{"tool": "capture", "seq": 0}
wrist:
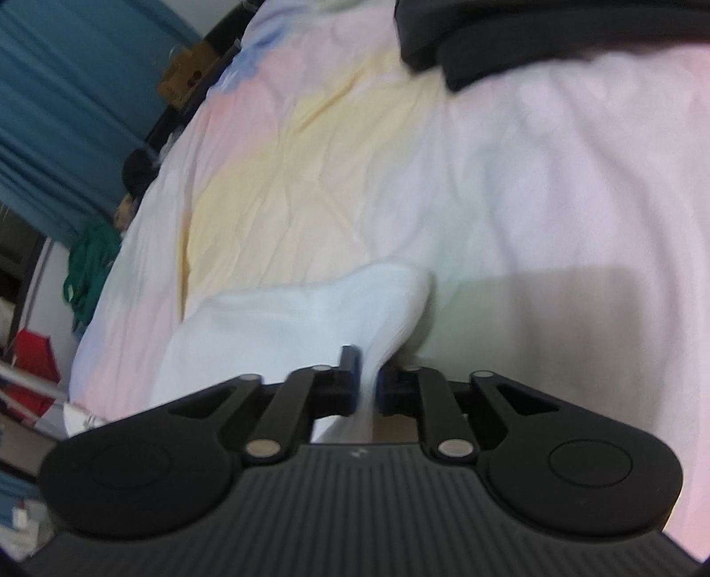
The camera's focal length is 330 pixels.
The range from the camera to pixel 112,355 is 14 in.
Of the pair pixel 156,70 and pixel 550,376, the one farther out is pixel 156,70.
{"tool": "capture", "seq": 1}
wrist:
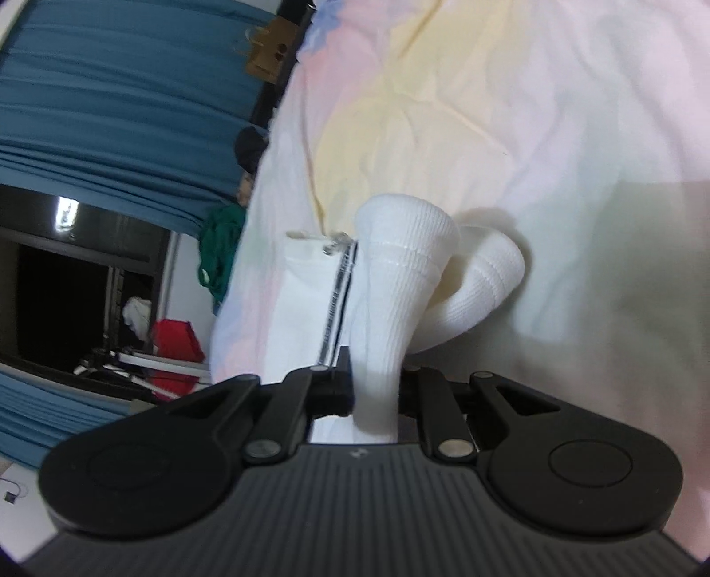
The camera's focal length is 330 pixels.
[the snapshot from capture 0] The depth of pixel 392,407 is 4 in.
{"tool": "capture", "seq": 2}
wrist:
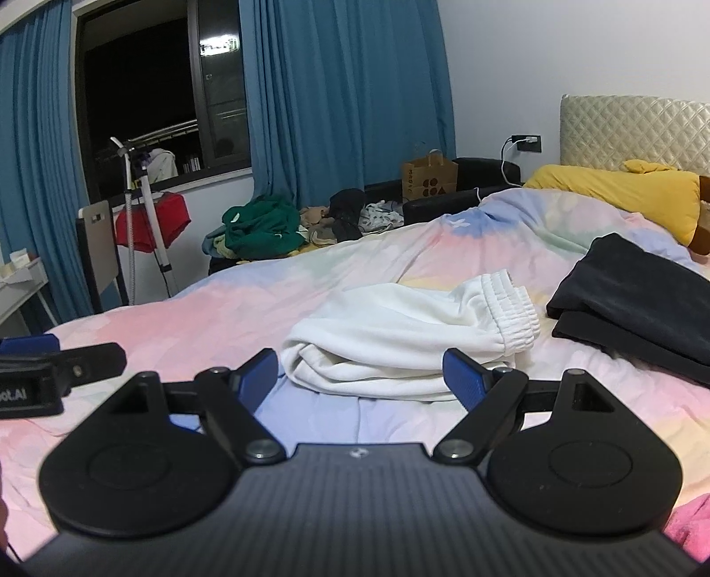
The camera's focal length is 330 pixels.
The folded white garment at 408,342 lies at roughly 16 in from the camera.
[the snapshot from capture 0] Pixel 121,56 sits 37 in from the camera.
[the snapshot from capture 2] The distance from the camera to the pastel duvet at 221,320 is 25 in.
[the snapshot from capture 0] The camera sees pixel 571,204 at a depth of 6 in.
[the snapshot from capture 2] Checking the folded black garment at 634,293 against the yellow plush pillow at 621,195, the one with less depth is the folded black garment.
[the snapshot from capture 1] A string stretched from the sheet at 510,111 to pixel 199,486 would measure 8 in.
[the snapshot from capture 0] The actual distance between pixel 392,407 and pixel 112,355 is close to 18 in.
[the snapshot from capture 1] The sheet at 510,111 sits 6 in from the camera.
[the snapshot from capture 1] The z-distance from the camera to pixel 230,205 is 50 in.
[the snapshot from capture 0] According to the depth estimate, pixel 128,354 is 13 in from the camera.
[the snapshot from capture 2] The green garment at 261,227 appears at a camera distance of 56 in.
